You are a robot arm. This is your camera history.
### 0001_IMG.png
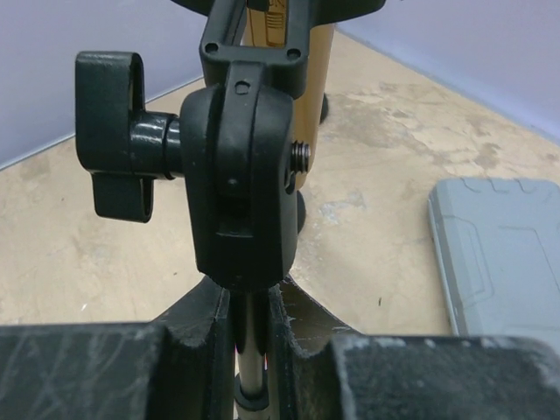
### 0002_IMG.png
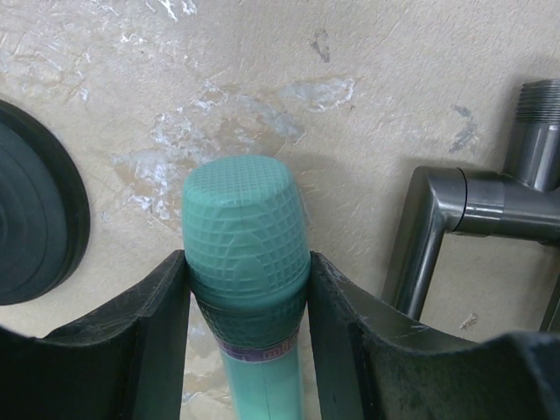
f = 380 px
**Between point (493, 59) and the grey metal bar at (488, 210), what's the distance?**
Around 61 mm

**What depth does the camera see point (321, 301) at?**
Around 111 mm

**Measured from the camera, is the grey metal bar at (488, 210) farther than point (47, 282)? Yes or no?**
No

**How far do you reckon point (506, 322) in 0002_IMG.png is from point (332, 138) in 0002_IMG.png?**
Around 125 mm

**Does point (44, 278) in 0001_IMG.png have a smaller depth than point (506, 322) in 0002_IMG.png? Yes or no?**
No

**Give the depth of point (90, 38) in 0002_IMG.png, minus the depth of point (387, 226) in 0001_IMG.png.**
-257 mm

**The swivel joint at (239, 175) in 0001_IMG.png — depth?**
Around 70 mm

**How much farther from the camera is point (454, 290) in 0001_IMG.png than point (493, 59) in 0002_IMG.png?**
173 mm

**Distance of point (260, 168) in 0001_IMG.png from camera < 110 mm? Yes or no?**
Yes

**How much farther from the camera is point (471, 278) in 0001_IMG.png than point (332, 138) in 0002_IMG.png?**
153 mm

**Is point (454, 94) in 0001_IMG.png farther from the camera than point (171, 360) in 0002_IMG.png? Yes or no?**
Yes

